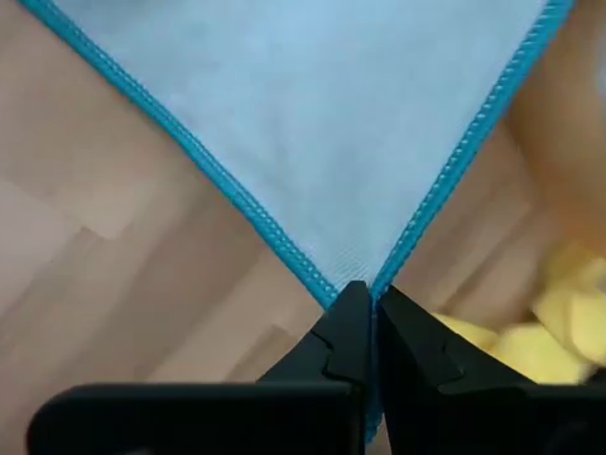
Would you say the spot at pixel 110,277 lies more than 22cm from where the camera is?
No

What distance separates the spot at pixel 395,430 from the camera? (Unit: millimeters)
77mm

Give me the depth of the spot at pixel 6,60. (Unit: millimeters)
139mm

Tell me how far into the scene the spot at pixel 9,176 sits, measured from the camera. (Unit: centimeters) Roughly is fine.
15cm

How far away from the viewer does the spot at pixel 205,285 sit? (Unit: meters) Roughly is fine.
0.19m

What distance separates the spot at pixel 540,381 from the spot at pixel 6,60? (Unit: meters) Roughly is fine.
0.33m

